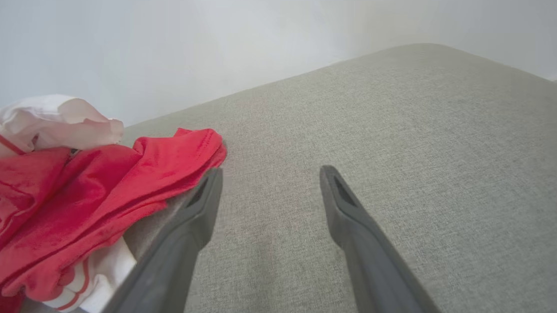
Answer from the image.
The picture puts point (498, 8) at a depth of 536 mm.
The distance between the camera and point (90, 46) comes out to 513 mm.
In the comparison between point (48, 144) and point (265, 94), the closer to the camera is point (48, 144).
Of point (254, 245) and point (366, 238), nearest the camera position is point (366, 238).
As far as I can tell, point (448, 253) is 135 mm from the camera.
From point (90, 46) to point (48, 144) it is 439 mm.
